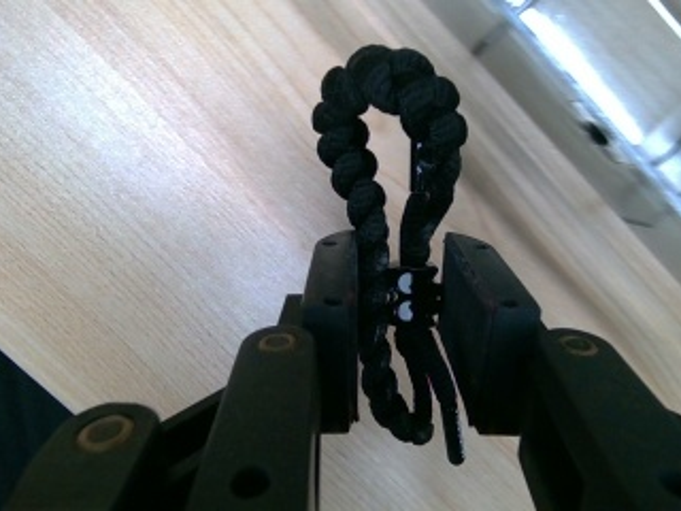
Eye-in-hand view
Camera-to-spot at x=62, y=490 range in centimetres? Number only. 4.9
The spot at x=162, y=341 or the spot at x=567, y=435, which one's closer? spot at x=567, y=435
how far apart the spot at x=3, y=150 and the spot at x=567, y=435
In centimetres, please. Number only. 16.3
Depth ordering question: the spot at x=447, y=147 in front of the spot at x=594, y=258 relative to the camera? yes
